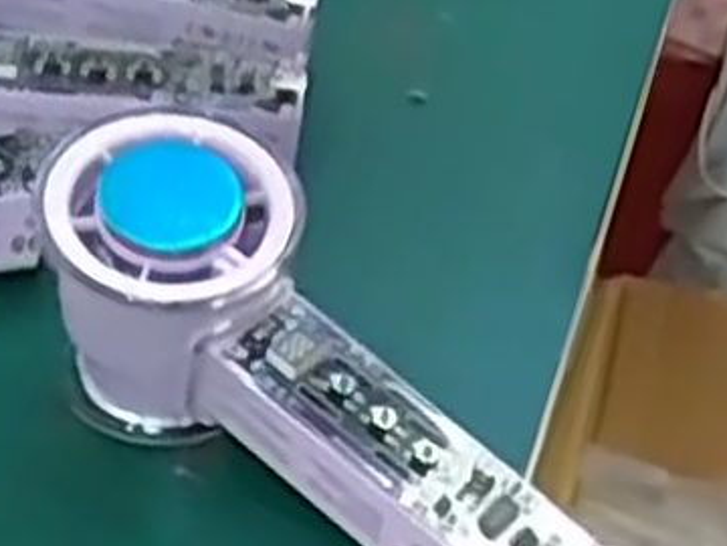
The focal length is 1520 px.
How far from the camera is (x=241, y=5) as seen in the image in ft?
1.417

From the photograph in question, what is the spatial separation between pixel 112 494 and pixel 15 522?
0.073ft

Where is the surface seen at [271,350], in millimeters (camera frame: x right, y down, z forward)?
(-20, 17, 332)

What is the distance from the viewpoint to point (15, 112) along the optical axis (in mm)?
393

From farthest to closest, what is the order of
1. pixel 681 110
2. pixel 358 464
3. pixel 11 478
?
pixel 681 110
pixel 11 478
pixel 358 464

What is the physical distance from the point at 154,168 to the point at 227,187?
0.056 ft

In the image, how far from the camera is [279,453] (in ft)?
1.100

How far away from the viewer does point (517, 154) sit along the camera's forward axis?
82.8 cm

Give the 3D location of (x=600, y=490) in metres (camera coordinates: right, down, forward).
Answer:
(0.165, 0.151, 1.055)

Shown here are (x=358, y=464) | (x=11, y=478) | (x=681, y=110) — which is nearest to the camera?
(x=358, y=464)

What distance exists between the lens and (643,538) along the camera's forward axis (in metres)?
1.038

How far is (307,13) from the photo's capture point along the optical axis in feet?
1.410

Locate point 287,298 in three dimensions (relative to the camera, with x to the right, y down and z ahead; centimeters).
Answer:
(-1.7, 0.6, 34.1)

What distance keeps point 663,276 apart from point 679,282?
0.035 feet

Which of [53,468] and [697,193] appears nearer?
[53,468]

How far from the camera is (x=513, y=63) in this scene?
78.1 centimetres

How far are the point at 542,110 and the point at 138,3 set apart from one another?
0.403 metres

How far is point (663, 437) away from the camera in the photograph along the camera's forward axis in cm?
103.0

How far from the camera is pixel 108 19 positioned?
1.421 feet

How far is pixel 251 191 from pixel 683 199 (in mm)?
644

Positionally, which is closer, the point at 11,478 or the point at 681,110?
the point at 11,478

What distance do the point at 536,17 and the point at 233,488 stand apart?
1.517 ft
